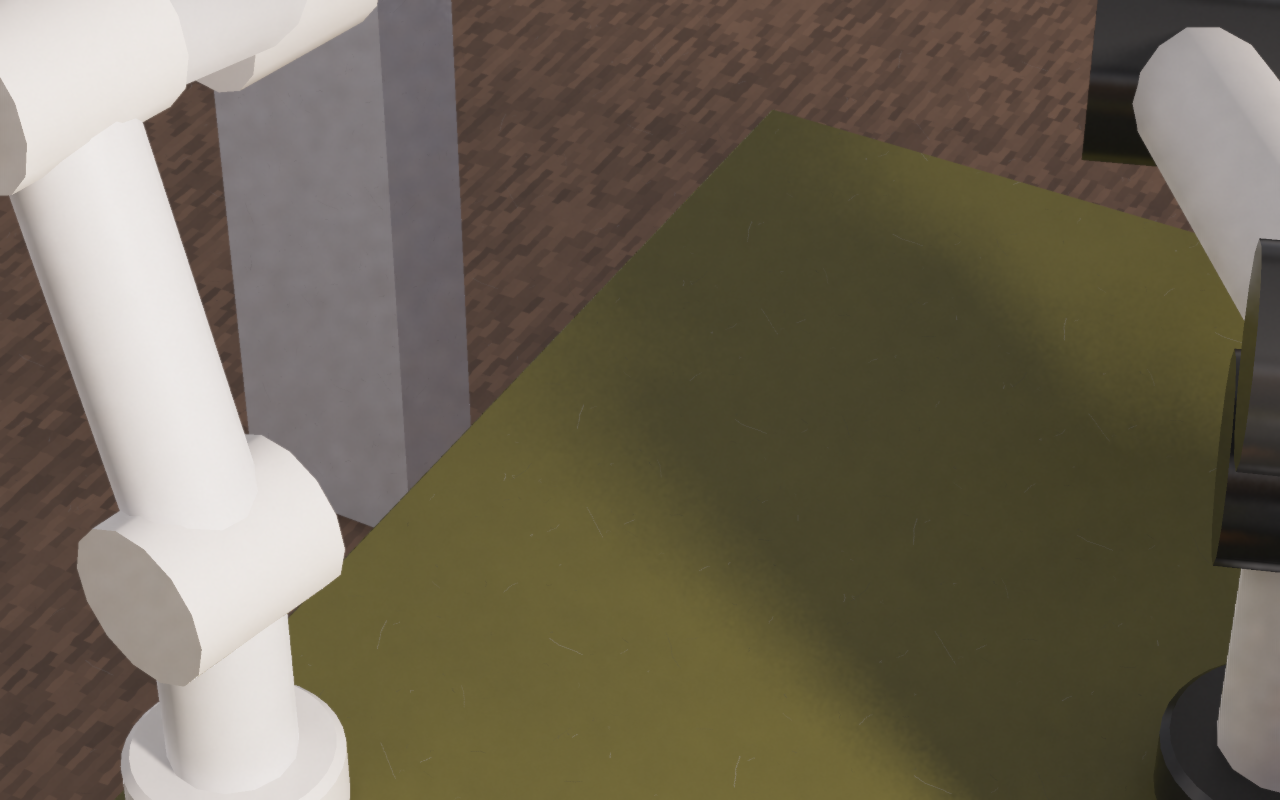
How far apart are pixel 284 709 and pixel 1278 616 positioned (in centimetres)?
41.8

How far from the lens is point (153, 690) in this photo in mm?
2525

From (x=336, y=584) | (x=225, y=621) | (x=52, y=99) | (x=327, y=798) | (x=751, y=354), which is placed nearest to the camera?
(x=52, y=99)

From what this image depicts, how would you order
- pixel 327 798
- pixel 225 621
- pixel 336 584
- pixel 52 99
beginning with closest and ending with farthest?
pixel 52 99 → pixel 225 621 → pixel 327 798 → pixel 336 584

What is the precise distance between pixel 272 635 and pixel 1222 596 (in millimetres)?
470

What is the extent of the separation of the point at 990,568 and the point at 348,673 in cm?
31.2

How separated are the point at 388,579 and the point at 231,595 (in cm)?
24.8

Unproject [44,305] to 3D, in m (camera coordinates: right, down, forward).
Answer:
(-0.562, -0.089, 2.940)

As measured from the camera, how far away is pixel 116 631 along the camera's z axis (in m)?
1.288

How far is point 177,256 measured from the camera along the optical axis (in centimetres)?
122.1

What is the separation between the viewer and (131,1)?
1.177m

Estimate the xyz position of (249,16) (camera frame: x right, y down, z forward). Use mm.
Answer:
(-169, -166, 1349)

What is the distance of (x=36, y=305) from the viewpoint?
2940 millimetres

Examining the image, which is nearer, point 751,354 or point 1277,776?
point 1277,776

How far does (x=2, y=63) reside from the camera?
3.740 ft

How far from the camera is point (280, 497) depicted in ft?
4.175

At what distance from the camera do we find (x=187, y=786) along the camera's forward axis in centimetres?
133.7

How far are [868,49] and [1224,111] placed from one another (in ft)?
6.380

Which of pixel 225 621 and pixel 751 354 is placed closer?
pixel 225 621

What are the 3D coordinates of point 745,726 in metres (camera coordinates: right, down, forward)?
(0.048, 0.148, 1.415)

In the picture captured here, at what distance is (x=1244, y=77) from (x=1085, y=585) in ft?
0.842

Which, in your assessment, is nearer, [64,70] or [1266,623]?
[64,70]

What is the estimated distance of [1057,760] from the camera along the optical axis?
1.397 m
